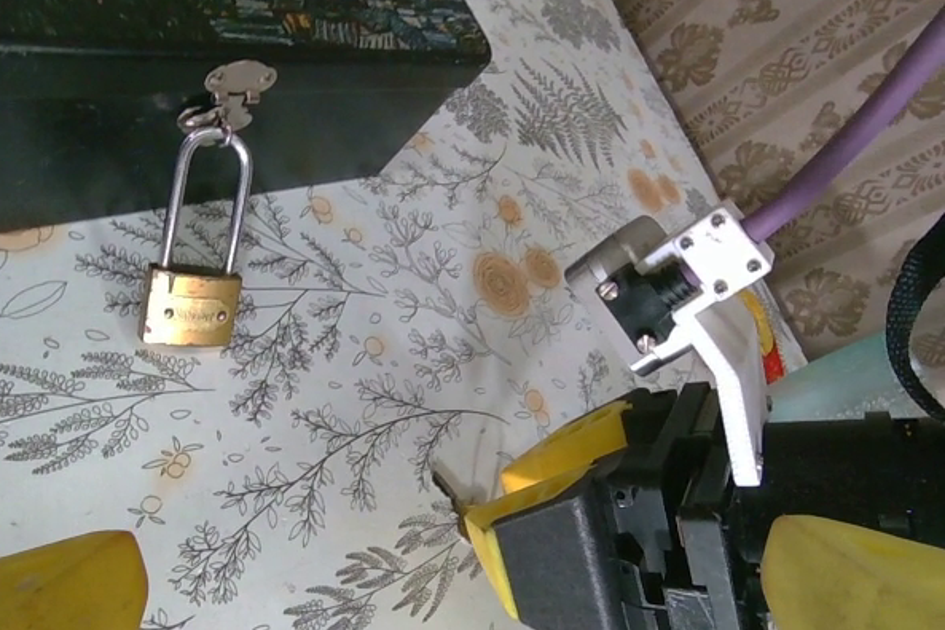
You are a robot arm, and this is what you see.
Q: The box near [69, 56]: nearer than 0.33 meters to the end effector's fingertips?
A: yes
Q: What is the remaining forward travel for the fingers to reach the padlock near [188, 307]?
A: About 0.117 meters, forward only.
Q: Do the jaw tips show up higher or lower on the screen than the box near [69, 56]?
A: The jaw tips are lower in the image.
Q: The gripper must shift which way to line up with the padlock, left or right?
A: Left, as far as I can tell.
